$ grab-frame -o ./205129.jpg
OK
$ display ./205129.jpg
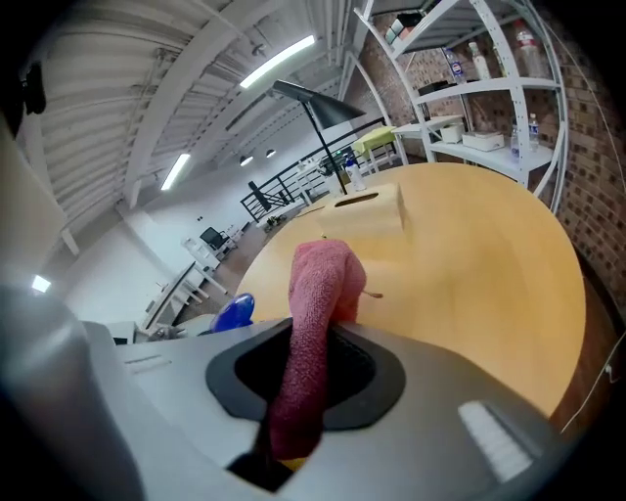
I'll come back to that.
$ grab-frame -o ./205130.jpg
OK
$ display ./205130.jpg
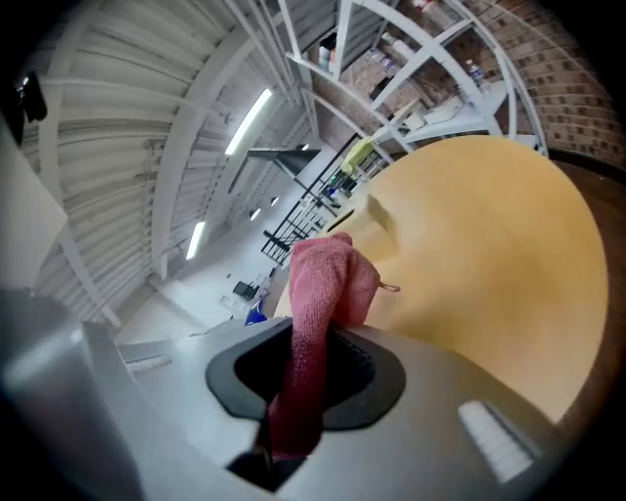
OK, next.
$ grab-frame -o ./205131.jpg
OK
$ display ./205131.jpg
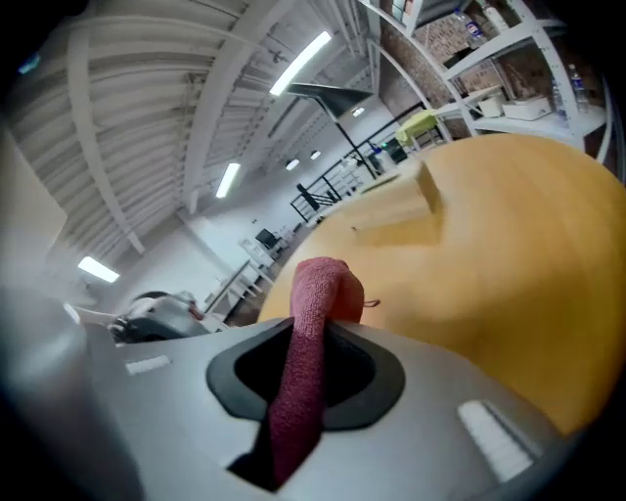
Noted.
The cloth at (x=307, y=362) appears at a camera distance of 7 centimeters.
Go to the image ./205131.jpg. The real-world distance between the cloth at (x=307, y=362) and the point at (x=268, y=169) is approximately 591 centimeters.
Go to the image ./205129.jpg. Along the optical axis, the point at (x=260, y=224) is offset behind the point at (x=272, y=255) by 301 centimeters.
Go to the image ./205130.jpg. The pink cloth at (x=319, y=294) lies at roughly 9 centimeters from the camera.
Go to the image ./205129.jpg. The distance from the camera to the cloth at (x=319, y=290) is 9 centimeters.
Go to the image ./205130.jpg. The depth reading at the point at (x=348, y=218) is 40 centimeters.
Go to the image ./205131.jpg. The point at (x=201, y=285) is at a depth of 304 centimeters.
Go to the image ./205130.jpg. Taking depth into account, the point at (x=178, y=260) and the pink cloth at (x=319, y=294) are 487 centimeters apart.
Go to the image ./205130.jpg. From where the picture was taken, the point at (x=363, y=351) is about 6 centimeters away.
